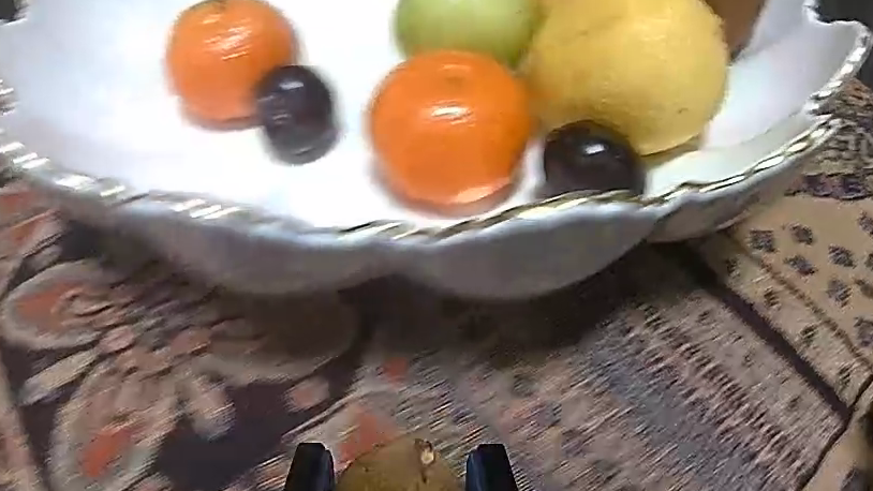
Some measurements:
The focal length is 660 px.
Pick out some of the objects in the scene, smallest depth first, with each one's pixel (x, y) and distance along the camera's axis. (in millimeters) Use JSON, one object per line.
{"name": "dark purple grape", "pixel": [578, 157], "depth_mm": 161}
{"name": "dark purple grape", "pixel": [294, 104], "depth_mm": 190}

